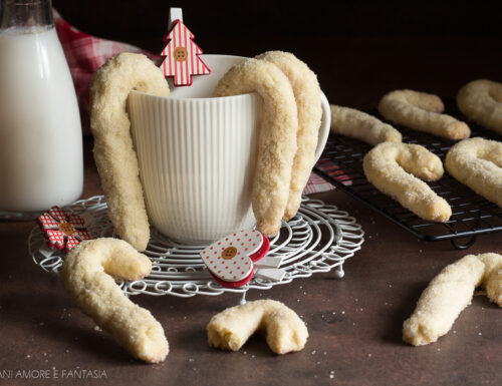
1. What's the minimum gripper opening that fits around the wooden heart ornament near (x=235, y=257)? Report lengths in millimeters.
38
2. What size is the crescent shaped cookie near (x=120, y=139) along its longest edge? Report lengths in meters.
0.114
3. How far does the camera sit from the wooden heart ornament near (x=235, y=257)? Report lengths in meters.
0.626
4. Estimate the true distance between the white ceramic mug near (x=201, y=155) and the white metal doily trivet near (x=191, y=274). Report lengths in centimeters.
7.1
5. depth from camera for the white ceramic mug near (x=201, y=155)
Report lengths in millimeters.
644
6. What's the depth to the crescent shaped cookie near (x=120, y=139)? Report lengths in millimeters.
646
